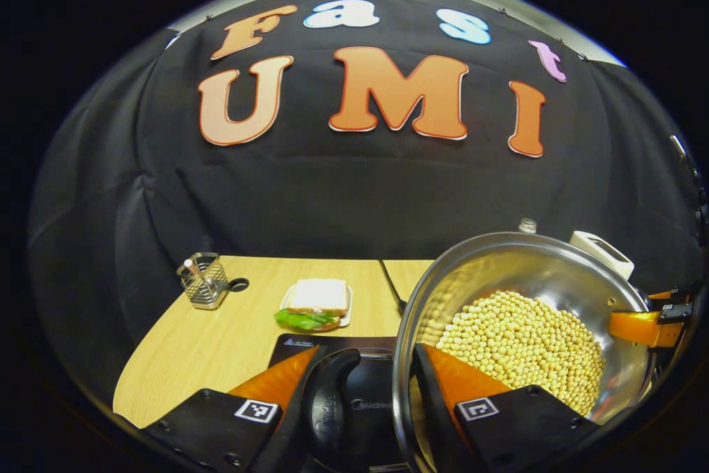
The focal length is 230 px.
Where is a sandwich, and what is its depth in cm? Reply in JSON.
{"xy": [315, 311], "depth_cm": 36.1}
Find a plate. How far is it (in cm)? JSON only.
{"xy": [346, 318], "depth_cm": 38.8}
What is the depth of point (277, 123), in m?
0.455
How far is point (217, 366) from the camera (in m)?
0.247
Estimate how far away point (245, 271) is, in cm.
52.0
